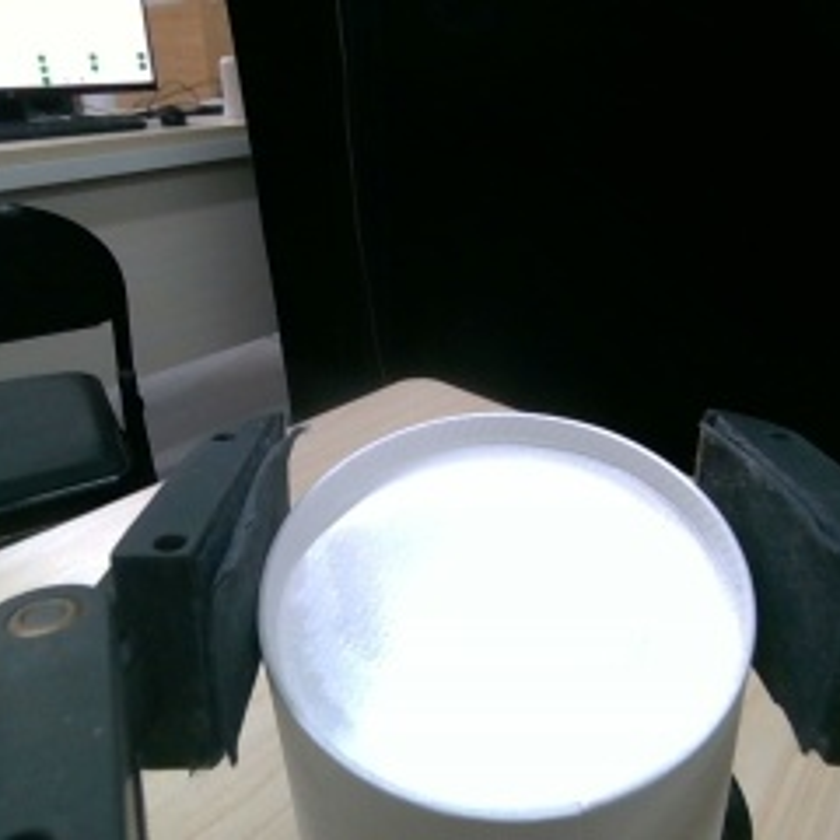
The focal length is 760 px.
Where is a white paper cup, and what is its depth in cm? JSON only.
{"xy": [509, 600], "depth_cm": 8.2}
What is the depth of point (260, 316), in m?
1.753
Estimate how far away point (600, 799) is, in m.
0.064
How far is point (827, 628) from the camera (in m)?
0.075
